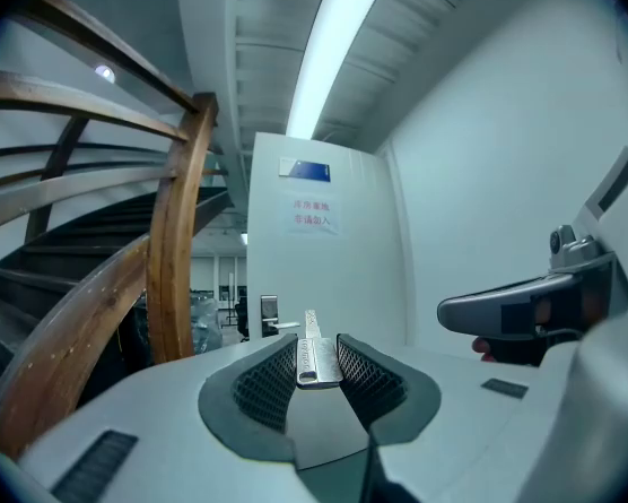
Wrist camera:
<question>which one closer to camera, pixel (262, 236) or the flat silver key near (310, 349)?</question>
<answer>The flat silver key near (310, 349) is the nearer one.</answer>
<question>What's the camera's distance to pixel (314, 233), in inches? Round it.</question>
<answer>I'd say 32 in.</answer>
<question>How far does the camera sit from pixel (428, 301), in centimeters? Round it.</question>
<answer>Looks like 78 cm.</answer>
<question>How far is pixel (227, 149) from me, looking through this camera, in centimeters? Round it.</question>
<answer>Close to 128 cm.</answer>
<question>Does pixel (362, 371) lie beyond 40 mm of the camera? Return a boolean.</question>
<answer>true</answer>
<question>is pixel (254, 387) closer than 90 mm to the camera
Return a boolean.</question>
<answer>true</answer>
